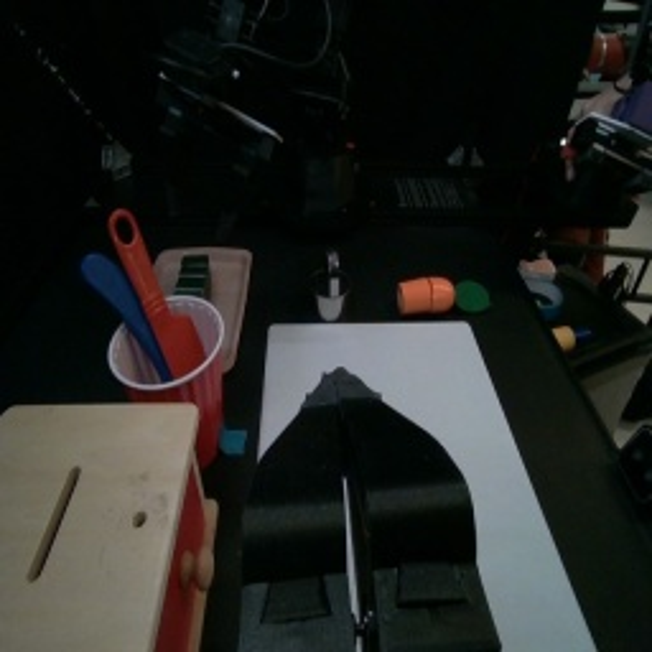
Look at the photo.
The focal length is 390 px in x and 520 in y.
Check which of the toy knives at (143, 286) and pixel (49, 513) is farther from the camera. the toy knives at (143, 286)
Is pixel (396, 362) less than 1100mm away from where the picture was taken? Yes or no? yes
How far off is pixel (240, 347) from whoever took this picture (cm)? around 49.0cm
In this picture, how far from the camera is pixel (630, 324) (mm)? around 769mm
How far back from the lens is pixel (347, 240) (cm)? around 64.2cm
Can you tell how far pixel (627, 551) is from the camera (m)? around 0.335m
